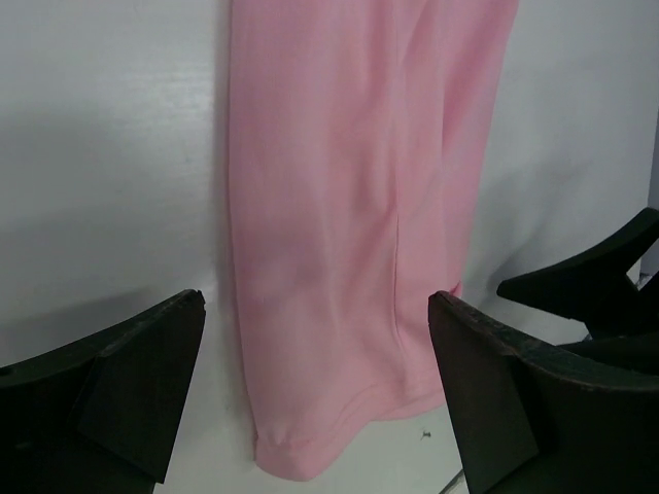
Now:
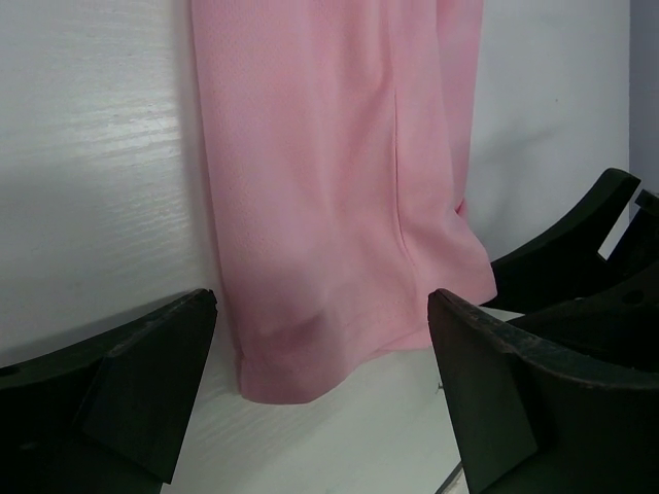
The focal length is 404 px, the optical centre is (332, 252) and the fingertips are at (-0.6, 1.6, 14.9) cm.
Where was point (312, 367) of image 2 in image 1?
[311, 454]
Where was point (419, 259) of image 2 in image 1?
[410, 346]
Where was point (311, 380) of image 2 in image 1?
[310, 464]
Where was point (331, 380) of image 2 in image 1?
[327, 460]
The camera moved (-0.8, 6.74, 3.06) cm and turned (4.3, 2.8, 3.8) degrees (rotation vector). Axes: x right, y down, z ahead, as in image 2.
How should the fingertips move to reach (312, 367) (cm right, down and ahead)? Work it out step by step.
Match in image 1: (311, 454)
Lens distortion: small
Corrected for the turn = (311, 454) rotated by (-4.3, -2.8, -3.8) degrees = (305, 496)
Parallax in y = 496 - 367 = 129 px
Pixels from centre = 496 - 252 = 244 px
Depth = (focal length · move down - pixels from centre · move ahead) / parallax = (404 · 6.74 - 244 · 3.06) / 129 = (2722.96 - 746.64) / 129 = 1976.32 / 129 = 15.3 cm
Right of the camera = (x - centre x) · depth / focal length = (312 - 332) · 15.3 / 404 = -0.8 cm
Down from the camera = (y - centre y) · depth / focal length = (367 - 252) · 15.3 / 404 = 4.4 cm
From the fingertips = (right, down, depth) - fingertips = (-0.8, 4.4, 15.3) - (-0.6, 1.6, 14.9) = (-0.2, 2.8, 0.4) cm
Would the fingertips close on that exact spot? no
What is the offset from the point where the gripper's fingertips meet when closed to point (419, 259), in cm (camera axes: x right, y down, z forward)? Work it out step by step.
Match in image 1: (410, 346)
Lens distortion: small
Corrected for the turn = (410, 346) rotated by (-4.3, -2.8, -3.8) degrees = (398, 373)
Parallax in y = 373 - 259 = 114 px
Pixels from centre = 373 - 252 = 121 px
Depth = (focal length · move down - pixels from centre · move ahead) / parallax = (404 · 6.74 - 121 · 3.06) / 114 = (2722.96 - 370.26) / 114 = 2352.7 / 114 = 20.6 cm
Right of the camera = (x - centre x) · depth / focal length = (419 - 332) · 20.6 / 404 = 4.4 cm
Down from the camera = (y - centre y) · depth / focal length = (259 - 252) · 20.6 / 404 = 0.4 cm
From the fingertips = (right, down, depth) - fingertips = (4.4, 0.4, 20.6) - (-0.6, 1.6, 14.9) = (5.0, -1.2, 5.7) cm
Would the fingertips close on that exact spot? no
